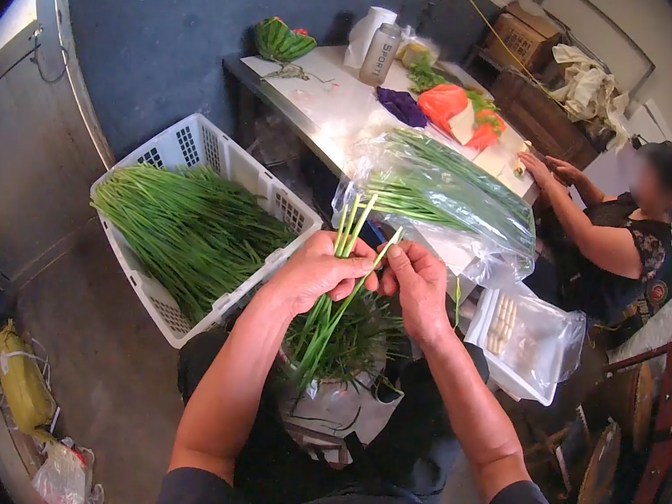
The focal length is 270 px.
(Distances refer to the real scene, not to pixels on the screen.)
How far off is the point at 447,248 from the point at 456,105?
1.435 ft

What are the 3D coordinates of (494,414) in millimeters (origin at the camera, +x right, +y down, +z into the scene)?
(203, 207, 258)

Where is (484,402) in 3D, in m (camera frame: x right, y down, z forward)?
(0.185, 0.188, 0.264)

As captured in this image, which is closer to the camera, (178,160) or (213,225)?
(213,225)

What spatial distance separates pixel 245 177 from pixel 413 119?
42.9cm

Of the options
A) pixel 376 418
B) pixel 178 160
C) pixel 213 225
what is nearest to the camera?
pixel 213 225

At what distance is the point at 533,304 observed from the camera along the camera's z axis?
57.7 centimetres

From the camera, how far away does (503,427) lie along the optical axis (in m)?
0.251

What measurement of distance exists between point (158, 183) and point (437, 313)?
0.580 meters

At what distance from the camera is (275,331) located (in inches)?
11.09

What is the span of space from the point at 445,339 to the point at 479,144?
0.600m

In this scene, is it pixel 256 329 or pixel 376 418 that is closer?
pixel 256 329

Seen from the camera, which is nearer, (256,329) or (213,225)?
(256,329)

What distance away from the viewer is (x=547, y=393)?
1.637ft

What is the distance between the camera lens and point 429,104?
0.610 metres

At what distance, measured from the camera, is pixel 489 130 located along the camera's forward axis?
0.655m

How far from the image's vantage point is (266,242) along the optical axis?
21.90 inches

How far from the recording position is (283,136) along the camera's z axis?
2.780 feet

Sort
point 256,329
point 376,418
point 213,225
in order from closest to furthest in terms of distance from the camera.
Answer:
point 256,329 → point 213,225 → point 376,418

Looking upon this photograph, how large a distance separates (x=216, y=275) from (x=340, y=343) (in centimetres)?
30.8

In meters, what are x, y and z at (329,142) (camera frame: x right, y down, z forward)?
(-0.013, -0.208, 0.490)

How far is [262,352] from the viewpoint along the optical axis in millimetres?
275

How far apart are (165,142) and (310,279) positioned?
1.857ft
